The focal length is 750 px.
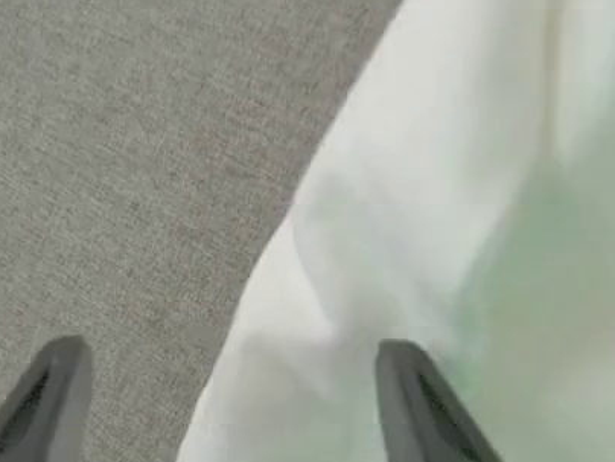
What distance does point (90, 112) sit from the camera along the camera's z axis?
0.183 m

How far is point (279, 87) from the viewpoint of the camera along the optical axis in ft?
0.554

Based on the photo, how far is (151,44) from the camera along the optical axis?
0.596ft

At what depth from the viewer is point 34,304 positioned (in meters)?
0.177

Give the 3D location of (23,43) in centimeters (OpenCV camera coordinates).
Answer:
(-7.5, -4.9, 19.4)

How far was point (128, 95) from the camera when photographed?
18.0 cm

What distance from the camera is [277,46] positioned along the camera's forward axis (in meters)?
0.171

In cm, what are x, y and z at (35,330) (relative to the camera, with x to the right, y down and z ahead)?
(-6.6, 2.4, 17.6)

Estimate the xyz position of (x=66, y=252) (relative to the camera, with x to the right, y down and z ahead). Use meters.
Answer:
(-0.059, 0.005, 0.177)

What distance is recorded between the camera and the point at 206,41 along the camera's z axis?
0.177m

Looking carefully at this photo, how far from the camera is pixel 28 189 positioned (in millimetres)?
184

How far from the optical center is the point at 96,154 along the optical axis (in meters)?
0.180

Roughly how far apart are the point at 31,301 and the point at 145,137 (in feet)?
0.160
